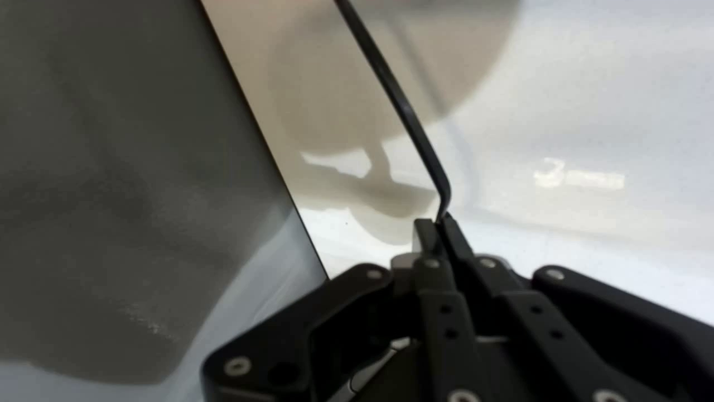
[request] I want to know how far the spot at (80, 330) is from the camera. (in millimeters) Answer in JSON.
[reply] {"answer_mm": 184}
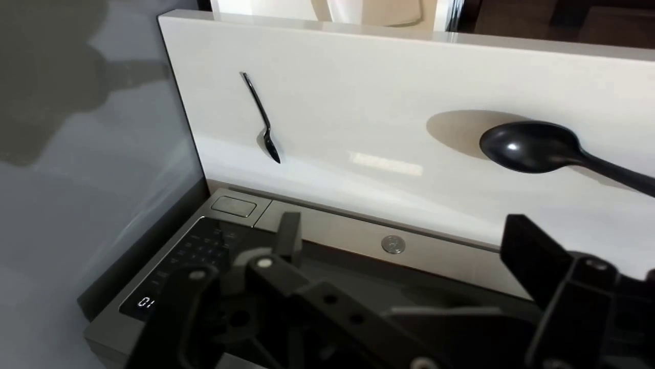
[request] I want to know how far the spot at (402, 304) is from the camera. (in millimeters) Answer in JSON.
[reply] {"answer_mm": 466}
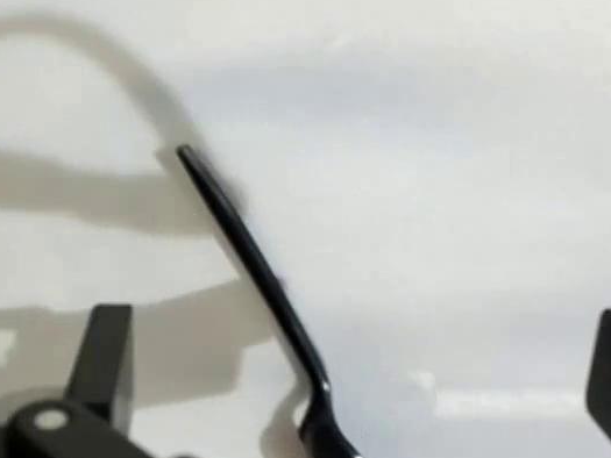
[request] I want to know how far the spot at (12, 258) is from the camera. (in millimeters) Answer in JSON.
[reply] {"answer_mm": 263}
